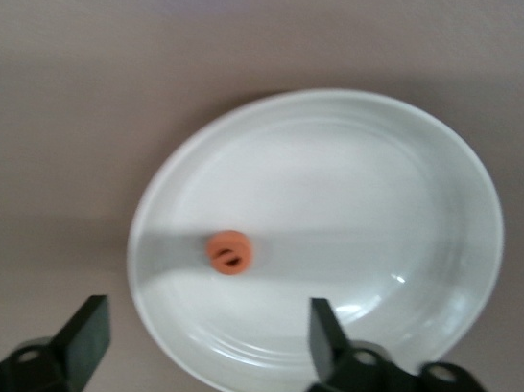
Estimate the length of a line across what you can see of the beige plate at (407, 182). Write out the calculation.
Real size ≈ 19.5 cm
Opposite edges: (129, 286), (498, 197)
Size in pixels = √((498 - 129)² + (286 - 197)²) = 380 px
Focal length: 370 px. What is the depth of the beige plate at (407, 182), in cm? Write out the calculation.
Distance = focal length · real size / size in pixels = 370 · 19.5 / 380 = 19.0 cm
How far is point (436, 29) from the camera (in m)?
0.179
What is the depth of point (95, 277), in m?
0.227
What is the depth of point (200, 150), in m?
0.179
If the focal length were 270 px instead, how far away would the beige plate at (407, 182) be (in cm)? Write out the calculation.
Distance = focal length · real size / size in pixels = 270 · 19.5 / 380 = 13.9 cm
